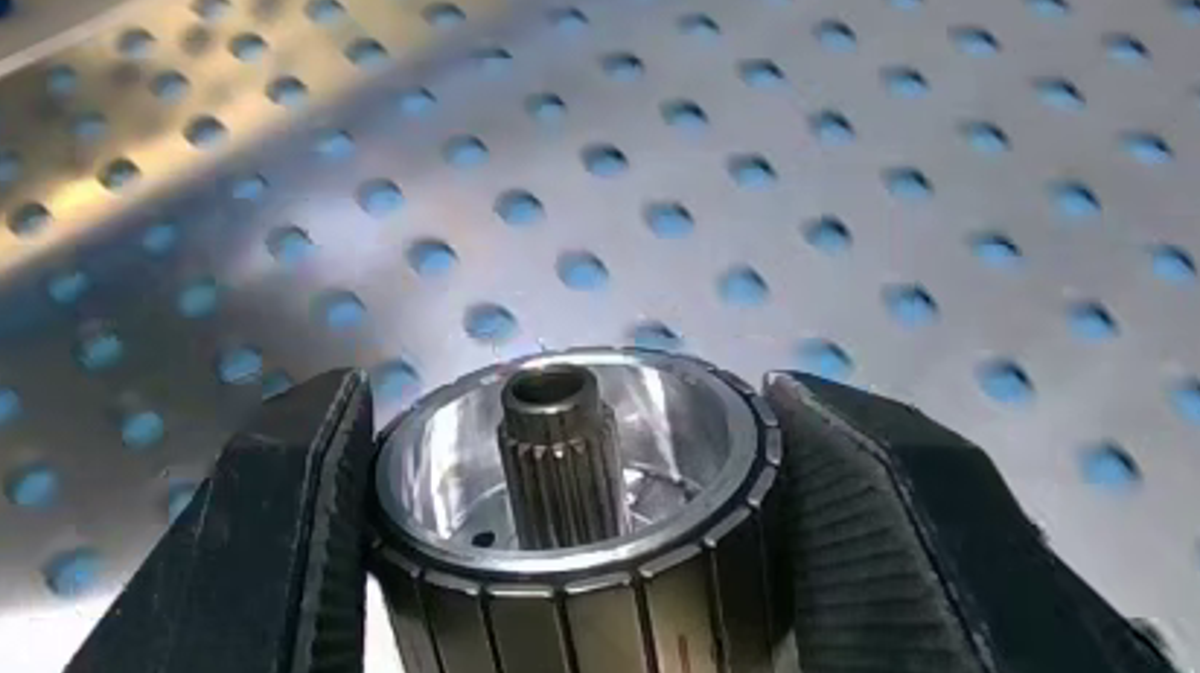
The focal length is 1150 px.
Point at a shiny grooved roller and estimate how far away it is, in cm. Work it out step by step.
Position in the image: (575, 560)
Edges: (377, 572), (779, 572)
Size in the image = 779 - 377 = 402 px
Actual size: about 3.1 cm
Distance = focal length * actual size / size in the image = 1150 * 3.1 / 402 = 8.9 cm
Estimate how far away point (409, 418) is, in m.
0.10
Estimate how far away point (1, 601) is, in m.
0.14
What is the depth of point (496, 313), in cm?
15.6
